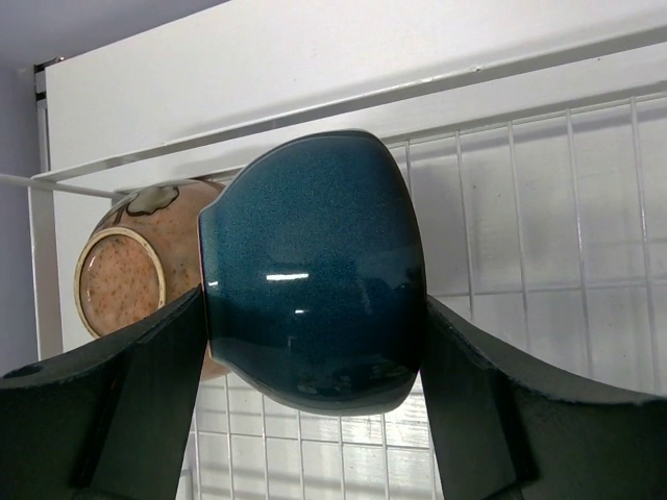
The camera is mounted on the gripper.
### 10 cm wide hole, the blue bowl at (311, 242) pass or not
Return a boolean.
True

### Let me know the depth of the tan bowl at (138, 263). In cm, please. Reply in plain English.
Depth: 21.1 cm.

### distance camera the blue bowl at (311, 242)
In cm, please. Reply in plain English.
12.4 cm from the camera.

